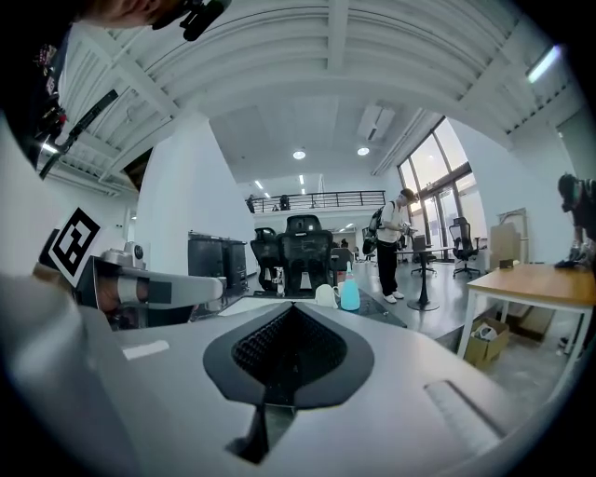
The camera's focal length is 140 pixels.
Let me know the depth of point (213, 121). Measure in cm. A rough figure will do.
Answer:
378 cm.
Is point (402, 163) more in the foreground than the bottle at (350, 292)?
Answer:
no
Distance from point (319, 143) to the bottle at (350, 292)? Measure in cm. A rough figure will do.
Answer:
About 620 cm.
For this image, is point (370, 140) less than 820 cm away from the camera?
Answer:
yes
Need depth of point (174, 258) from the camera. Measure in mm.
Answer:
Depth: 897 mm.
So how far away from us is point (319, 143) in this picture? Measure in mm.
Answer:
The camera is 5199 mm from point (319, 143).
